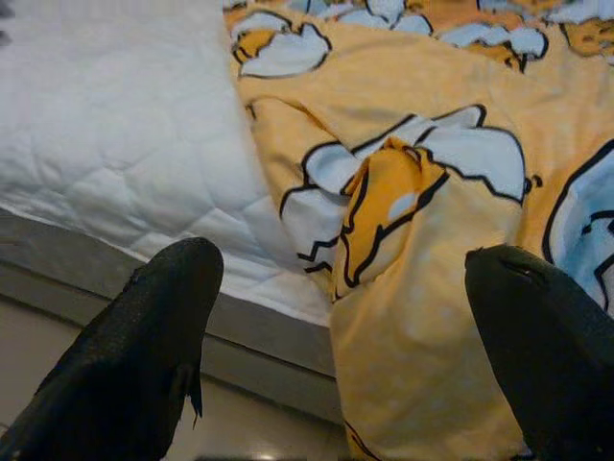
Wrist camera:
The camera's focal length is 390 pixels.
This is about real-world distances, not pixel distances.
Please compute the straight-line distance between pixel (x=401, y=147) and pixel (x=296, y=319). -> 232 mm
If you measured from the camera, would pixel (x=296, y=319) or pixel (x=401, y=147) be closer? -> pixel (x=401, y=147)
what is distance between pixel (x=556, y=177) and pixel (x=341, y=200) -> 181 mm
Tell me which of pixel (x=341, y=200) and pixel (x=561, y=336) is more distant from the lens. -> pixel (x=341, y=200)
